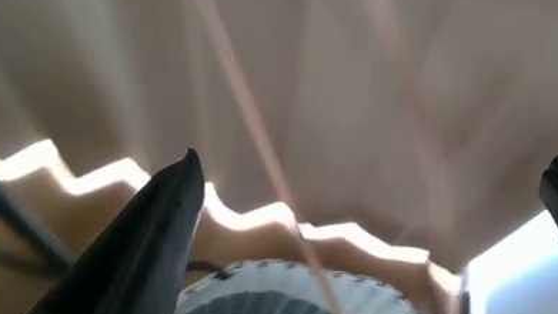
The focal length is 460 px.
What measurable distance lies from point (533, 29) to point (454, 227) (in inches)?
21.68

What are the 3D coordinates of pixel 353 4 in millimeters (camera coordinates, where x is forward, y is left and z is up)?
(556, -90, 180)

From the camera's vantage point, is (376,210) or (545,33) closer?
(545,33)

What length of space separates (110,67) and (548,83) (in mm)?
631

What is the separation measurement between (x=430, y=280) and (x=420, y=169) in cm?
39.1

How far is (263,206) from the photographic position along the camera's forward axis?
108.4 centimetres

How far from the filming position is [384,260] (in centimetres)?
108.1

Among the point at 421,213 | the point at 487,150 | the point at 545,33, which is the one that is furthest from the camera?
the point at 421,213

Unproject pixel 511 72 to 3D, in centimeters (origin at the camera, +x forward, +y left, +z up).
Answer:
(57.6, -30.3, 11.2)

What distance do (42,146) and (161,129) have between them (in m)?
0.348

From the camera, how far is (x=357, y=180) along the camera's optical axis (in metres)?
0.894

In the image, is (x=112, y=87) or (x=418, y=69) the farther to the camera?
(x=112, y=87)

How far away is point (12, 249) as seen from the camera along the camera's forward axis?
3.451 ft

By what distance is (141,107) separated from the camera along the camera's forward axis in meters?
0.826

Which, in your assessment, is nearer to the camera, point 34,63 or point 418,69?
point 418,69

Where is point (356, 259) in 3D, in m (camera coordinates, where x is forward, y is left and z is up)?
(1.086, -0.187, -0.246)

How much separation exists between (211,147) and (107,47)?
0.877 feet

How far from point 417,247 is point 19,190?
92.2 cm

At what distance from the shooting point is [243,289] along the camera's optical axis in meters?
0.652

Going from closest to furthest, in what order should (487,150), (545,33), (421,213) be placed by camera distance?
(545,33)
(487,150)
(421,213)

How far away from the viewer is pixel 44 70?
81.6 cm

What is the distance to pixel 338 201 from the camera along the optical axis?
0.988m

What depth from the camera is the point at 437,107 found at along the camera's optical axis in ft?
2.193
